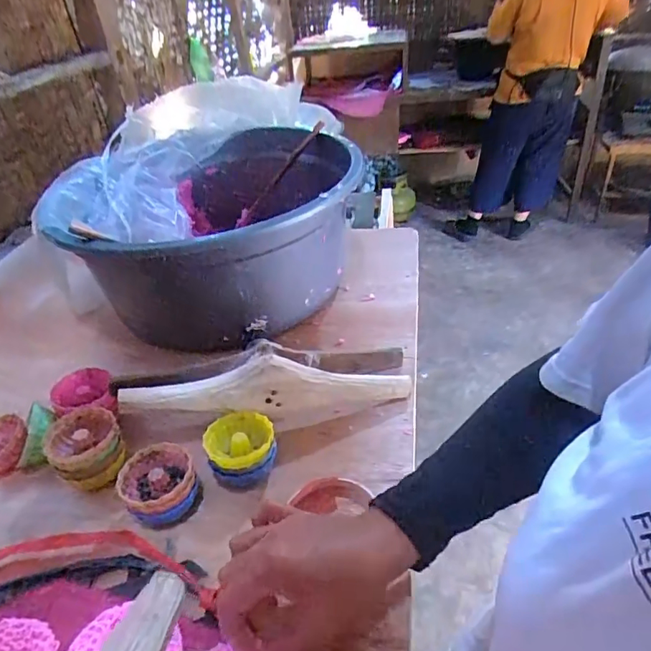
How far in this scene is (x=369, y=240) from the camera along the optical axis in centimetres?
79.5

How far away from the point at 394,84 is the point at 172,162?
1.914m

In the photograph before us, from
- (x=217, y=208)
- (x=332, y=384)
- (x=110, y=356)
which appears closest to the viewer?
(x=332, y=384)

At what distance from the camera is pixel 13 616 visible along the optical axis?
365 millimetres

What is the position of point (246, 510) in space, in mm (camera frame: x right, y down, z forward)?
(-71, 165, 445)

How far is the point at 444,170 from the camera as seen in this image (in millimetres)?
2616

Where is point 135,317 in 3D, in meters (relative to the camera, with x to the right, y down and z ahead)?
(-0.222, -0.010, 0.581)

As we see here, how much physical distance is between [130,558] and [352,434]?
22.2 centimetres

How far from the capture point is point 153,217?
68.7 centimetres

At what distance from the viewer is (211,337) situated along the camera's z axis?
0.610 metres

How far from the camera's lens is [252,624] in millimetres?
311

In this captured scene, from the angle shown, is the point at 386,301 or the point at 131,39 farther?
the point at 131,39

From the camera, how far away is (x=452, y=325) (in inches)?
81.20

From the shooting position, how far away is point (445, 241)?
8.547ft

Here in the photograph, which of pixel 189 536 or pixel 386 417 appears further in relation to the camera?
pixel 386 417

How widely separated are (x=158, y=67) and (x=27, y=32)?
73.8cm

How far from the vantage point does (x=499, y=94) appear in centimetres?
201.7

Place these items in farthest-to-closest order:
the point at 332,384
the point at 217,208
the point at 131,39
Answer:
the point at 131,39
the point at 217,208
the point at 332,384

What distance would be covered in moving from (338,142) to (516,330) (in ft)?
4.933

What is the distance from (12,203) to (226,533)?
1016mm

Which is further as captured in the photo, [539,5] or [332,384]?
[539,5]

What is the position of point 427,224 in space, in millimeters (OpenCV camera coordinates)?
(566, -562, 2755)

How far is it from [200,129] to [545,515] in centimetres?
76.1
